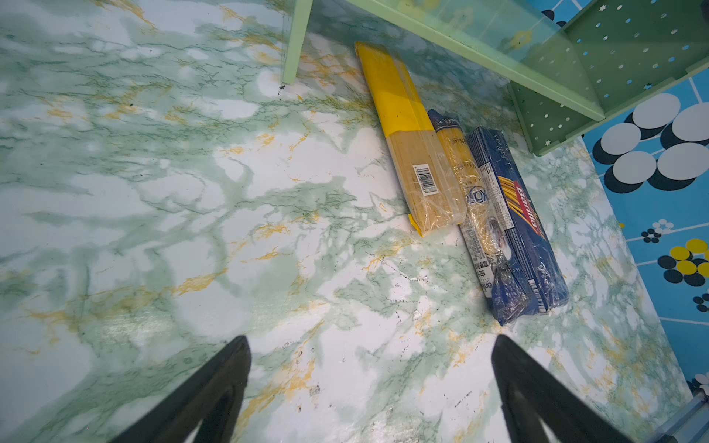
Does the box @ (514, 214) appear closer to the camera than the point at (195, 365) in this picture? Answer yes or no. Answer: no
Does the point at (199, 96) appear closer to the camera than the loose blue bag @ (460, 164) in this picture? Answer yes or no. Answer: yes
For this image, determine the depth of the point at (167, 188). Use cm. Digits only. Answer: 20.7
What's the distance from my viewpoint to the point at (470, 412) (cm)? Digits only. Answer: 26.3
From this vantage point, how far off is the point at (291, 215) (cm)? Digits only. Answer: 24.8
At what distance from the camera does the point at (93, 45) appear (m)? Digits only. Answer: 0.217
